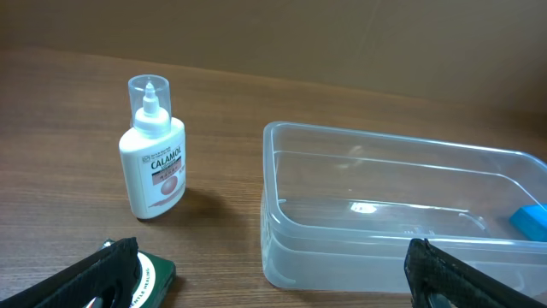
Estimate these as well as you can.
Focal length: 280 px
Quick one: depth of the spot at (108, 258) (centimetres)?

Roughly 7.8cm.

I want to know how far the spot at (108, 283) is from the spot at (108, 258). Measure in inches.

Roughly 0.3in.

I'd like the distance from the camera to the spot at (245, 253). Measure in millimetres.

Roughly 266mm.

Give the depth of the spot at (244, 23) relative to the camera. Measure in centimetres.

Roughly 52.7cm.

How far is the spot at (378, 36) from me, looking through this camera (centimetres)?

Roughly 55.9cm.

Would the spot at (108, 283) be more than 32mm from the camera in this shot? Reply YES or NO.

YES.

